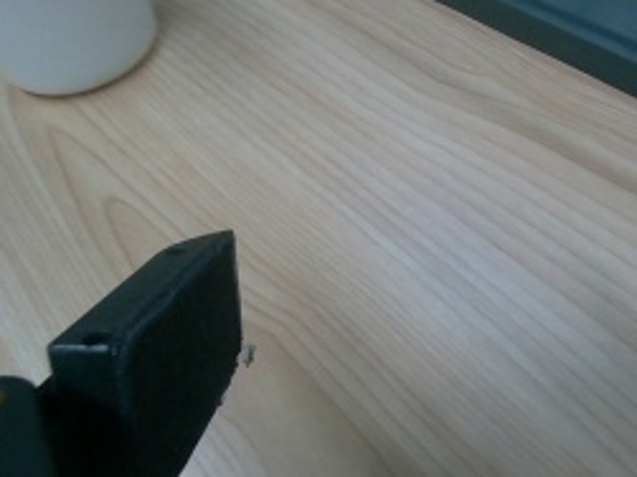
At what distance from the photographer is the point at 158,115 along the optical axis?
0.22 metres

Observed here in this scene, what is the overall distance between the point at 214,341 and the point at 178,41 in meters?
0.20

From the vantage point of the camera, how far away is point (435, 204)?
0.564 ft

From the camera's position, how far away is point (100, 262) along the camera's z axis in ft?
0.61

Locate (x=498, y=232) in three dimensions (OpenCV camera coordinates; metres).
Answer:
(0.055, -0.002, 0.161)

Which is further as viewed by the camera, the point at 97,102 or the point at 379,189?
the point at 97,102

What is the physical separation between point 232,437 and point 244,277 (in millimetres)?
47

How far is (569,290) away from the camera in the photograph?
0.15m

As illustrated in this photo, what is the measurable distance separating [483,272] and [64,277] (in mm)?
128

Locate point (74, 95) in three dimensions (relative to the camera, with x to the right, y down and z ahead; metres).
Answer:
(-0.096, -0.058, 0.237)

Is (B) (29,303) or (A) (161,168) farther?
(A) (161,168)

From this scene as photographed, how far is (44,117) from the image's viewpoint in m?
0.23

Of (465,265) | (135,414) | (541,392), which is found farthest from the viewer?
(465,265)

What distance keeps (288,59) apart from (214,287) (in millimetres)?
163

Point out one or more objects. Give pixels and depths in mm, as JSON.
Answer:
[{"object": "cup", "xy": [31, 3], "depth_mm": 204}]

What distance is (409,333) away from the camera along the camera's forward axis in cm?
14.9

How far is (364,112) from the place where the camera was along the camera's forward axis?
0.661 feet

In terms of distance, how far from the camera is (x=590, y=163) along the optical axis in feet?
0.56
